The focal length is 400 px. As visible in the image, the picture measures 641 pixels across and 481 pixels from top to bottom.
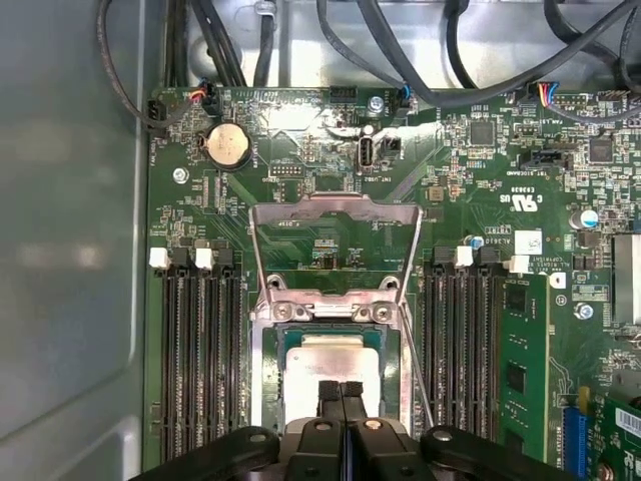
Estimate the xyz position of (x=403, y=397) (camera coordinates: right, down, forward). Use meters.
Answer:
(0.040, 0.072, 0.187)

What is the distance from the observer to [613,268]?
0.189 meters

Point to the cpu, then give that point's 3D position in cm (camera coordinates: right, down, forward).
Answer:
[326, 359], at (0.4, 5.2, 18.1)

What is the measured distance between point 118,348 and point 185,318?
0.031 m

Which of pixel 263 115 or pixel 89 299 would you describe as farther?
pixel 263 115

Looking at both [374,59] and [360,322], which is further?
[374,59]

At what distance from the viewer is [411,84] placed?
0.166 metres

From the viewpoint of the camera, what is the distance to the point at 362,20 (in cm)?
20.8

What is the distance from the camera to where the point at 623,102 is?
0.629 ft

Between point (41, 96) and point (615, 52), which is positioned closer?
point (41, 96)

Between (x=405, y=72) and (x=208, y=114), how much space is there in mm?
94

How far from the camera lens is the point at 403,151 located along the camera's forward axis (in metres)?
0.192

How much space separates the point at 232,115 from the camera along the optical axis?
0.194m

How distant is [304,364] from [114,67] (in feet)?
0.498

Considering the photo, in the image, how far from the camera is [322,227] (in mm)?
191

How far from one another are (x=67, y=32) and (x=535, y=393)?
0.220 meters

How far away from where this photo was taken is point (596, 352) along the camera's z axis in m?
0.188

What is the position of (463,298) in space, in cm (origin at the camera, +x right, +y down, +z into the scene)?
(6.8, 2.5, 18.7)
